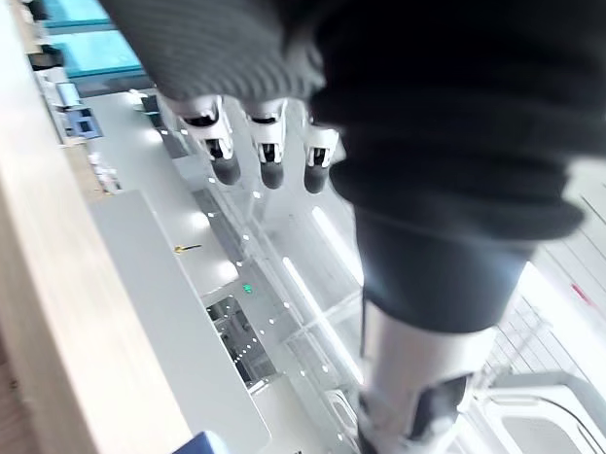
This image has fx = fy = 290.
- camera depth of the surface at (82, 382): 9.8 cm.
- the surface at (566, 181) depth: 4.5 cm.
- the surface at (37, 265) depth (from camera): 13.9 cm.
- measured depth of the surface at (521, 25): 3.8 cm.
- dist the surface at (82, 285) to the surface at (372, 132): 23.2 cm.
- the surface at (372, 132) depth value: 5.0 cm.
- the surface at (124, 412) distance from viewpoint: 12.5 cm.
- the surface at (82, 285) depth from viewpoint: 20.5 cm.
